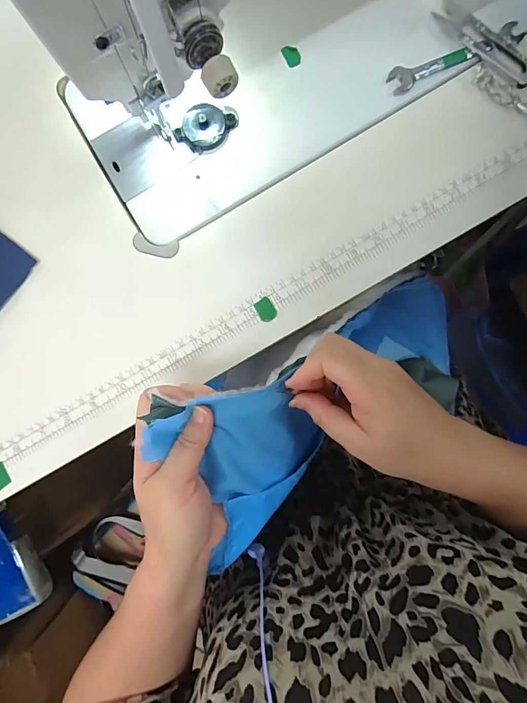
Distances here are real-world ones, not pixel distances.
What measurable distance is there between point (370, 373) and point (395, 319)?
9.80 inches

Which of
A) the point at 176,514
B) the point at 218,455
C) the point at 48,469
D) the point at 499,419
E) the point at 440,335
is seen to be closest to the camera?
the point at 176,514

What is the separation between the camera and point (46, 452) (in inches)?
13.12

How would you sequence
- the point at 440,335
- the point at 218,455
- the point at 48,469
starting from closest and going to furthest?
the point at 218,455 → the point at 48,469 → the point at 440,335

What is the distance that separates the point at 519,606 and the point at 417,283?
0.298 m

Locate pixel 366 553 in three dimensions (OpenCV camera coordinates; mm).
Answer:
(73, 143, 276)

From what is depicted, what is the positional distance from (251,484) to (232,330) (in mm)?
128

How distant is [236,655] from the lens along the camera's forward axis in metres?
0.226

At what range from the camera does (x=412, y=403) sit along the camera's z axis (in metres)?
0.242

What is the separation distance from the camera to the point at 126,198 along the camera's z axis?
0.340 metres

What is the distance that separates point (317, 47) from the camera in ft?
1.120

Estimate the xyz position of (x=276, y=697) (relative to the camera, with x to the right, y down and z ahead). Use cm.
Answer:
(0.6, 17.7, 19.9)

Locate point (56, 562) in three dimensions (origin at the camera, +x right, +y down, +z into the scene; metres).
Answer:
(-0.393, 0.401, 0.733)

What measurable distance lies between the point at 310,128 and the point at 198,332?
207mm

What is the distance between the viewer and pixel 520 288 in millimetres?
583

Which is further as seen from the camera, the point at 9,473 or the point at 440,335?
the point at 440,335

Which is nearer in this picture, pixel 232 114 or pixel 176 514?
pixel 176 514

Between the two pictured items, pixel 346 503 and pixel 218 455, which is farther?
pixel 346 503

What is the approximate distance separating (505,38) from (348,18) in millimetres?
137

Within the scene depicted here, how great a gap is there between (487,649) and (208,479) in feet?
0.578

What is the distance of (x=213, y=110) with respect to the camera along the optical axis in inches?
12.95

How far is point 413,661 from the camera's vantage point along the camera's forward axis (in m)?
0.203

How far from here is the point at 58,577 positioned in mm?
727
